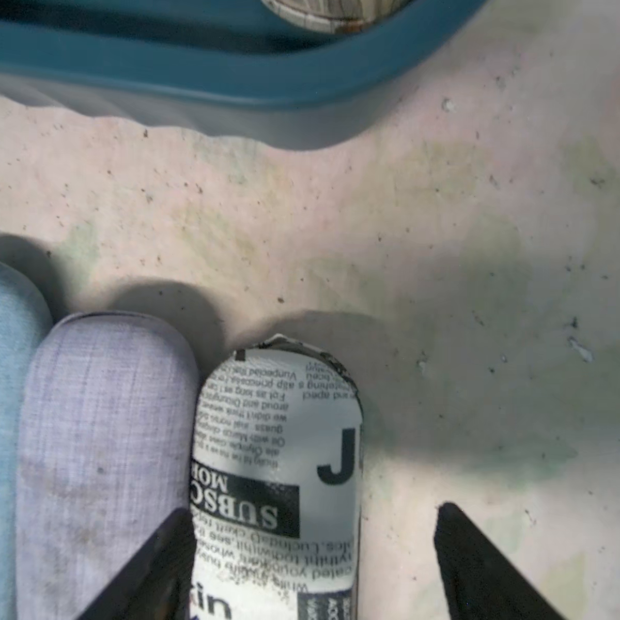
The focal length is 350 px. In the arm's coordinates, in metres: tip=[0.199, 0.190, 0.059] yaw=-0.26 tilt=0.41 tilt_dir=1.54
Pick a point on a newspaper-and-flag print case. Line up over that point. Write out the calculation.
Newspaper-and-flag print case: pixel (278, 455)
Where the gripper would land: (308, 496)
Gap right in the image ≈ -0.009 m
Gap up in the image ≈ 0.011 m
Image right, in the arm's axes = (cos(yaw), sin(yaw)) = (cos(-0.26), sin(-0.26)) = (0.966, -0.257)
Image up, in the arm's axes = (-sin(yaw), cos(yaw)) = (0.257, 0.966)
Move = gap right · image right + gap up · image up = -0.009 · (0.966, -0.257) + 0.011 · (0.257, 0.966) = (-0.006, 0.013) m
New position = tip + move = (0.199, 0.190) + (-0.006, 0.013) = (0.193, 0.203) m
Length of the move = √((-0.006)² + 0.013²) = 0.014 m
Lined up to begin with (within 0.02 m)? 0.014 < 0.02, so yes
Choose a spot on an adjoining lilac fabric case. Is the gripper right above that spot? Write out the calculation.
Adjoining lilac fabric case: pixel (106, 430)
Where the gripper would land: (308, 496)
Gap right in the image ≈ -0.068 m
Gap up in the image ≈ 0.014 m
Image right, in the arm's axes = (cos(yaw), sin(yaw)) = (cos(-0.26), sin(-0.26)) = (0.966, -0.257)
Image up, in the arm's axes = (-sin(yaw), cos(yaw)) = (0.257, 0.966)
Move = gap right · image right + gap up · image up = -0.068 · (0.966, -0.257) + 0.014 · (0.257, 0.966) = (-0.062, 0.031) m
New position = tip + move = (0.199, 0.190) + (-0.062, 0.031) = (0.137, 0.221) m
Length of the move = √((-0.062)² + 0.031²) = 0.069 m
Lined up (within 0.02 m)? 0.069 ≥ 0.02, so no
